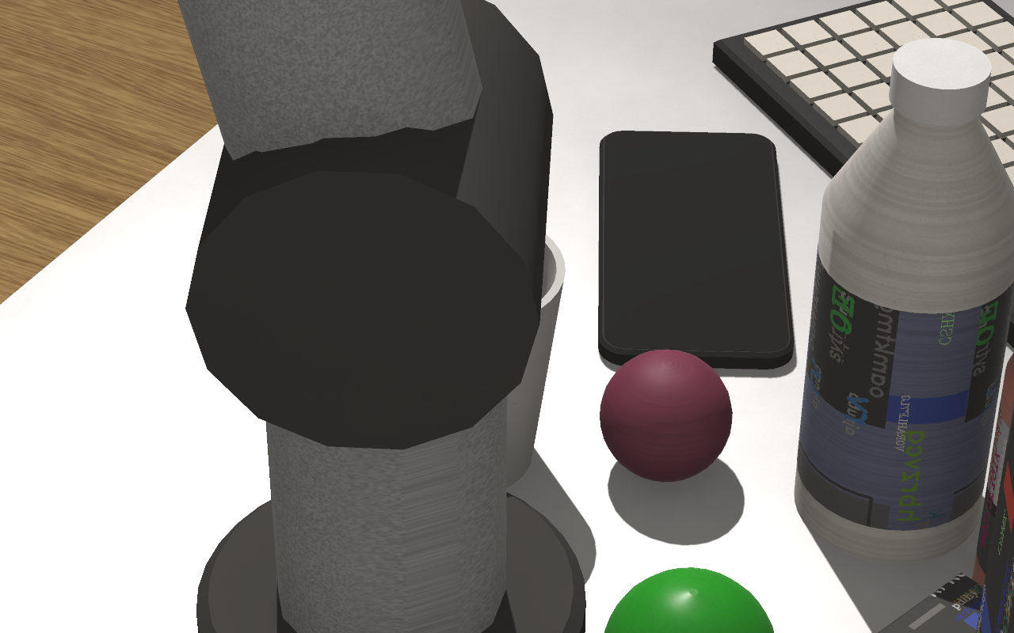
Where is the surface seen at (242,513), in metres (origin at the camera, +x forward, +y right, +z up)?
(0.878, -0.092, -0.068)

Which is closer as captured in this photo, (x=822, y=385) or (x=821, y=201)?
(x=822, y=385)

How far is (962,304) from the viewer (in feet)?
2.609

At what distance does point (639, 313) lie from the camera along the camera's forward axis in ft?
3.139

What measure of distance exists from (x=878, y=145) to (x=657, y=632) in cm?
16.7

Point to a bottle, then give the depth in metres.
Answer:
(909, 319), 0.797 metres

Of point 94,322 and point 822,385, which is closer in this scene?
point 822,385

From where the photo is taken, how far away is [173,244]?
3.298ft

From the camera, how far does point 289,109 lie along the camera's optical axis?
0.652 metres

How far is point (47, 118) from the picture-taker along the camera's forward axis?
269.8cm

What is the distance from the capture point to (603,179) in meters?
1.029

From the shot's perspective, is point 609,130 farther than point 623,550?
Yes

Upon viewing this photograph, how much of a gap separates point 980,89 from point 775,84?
0.308 m

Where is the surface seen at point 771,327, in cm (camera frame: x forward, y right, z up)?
(95.1, 9.9, -0.4)

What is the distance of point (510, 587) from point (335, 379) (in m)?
0.141

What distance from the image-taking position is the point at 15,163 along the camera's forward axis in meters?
2.629

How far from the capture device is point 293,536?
2.483ft

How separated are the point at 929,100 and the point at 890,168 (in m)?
0.028
